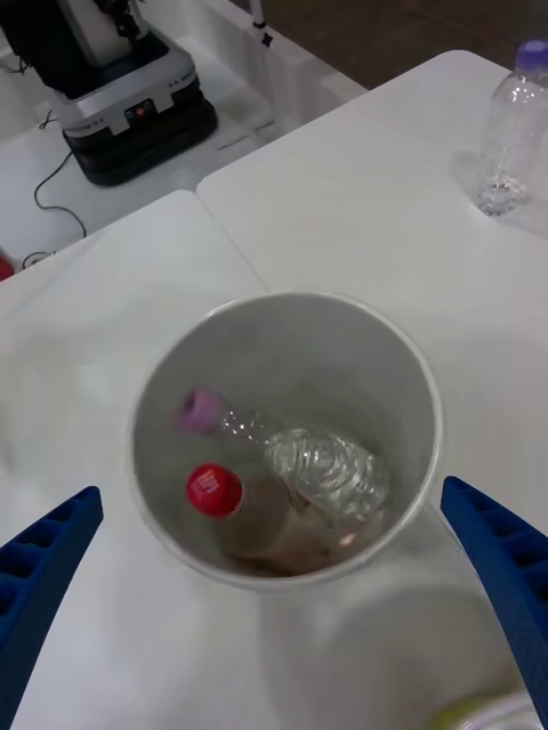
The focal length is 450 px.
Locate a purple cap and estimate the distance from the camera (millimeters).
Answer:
[200, 411], 354 millimeters

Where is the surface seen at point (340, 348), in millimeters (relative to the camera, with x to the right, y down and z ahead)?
(58, -16, 366)

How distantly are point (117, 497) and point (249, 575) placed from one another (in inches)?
12.68

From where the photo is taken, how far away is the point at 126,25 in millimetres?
1845

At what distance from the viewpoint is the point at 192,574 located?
1.534ft

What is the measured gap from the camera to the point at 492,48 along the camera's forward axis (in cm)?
208.0

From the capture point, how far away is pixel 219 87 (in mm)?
2470

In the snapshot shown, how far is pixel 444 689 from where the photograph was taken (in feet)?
1.245

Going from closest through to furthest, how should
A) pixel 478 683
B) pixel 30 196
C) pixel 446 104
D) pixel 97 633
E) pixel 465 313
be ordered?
pixel 478 683
pixel 97 633
pixel 465 313
pixel 446 104
pixel 30 196

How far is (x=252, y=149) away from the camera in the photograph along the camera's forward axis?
211.9 cm

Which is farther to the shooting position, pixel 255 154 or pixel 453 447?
pixel 255 154

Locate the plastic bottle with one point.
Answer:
(257, 520)

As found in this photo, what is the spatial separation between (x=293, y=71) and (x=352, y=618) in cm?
212.1

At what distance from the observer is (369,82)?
2102mm

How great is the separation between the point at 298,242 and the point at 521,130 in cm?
31.2

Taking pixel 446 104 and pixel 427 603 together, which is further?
pixel 446 104

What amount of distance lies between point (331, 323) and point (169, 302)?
1.249 ft

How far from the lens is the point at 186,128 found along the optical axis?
2159mm

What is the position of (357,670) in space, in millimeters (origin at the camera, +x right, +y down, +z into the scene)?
(79, 271, 398)
